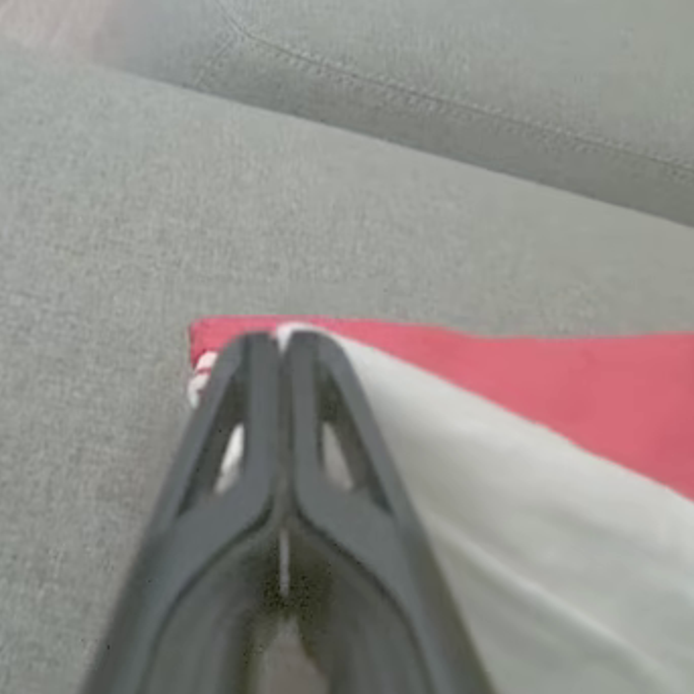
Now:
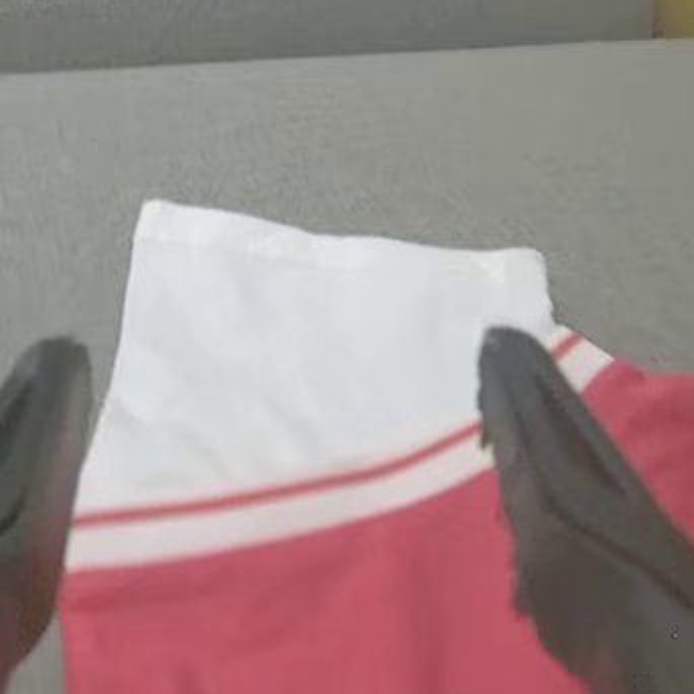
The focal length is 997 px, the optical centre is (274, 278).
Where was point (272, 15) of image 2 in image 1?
[605, 184]
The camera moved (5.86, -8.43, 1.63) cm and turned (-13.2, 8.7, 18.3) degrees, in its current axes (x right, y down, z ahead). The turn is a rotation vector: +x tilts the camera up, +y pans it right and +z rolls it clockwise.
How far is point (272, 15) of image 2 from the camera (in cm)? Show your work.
Same point in image 1: (605, 184)
Lens distortion: small
With the camera's turn undone = (605, 184) rotated by (13.2, -8.7, -18.3) degrees = (376, -126)
Disparity in y = -126 - 15 = -141 px
Pixels from centre = -126 - 278 = -404 px
Depth = (focal length · move down - pixels from centre · move ahead) / disparity = (997 · (-8.43) - (-404) · 1.63) / (-141) = (-8404.71 - (-658.52)) / (-141) = -7746.19 / (-141) = 54.9 cm
